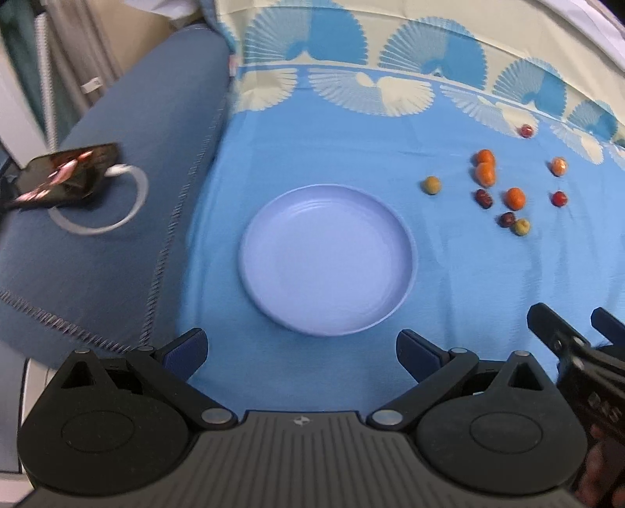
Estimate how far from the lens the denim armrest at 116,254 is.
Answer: About 23.5 centimetres.
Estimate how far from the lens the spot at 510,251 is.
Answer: About 35.7 centimetres.
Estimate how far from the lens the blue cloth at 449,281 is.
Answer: About 33.4 centimetres.
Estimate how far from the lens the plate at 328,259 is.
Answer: About 34.7 centimetres.
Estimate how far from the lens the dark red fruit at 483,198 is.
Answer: About 38.4 centimetres.
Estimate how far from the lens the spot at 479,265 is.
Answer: About 34.7 centimetres.
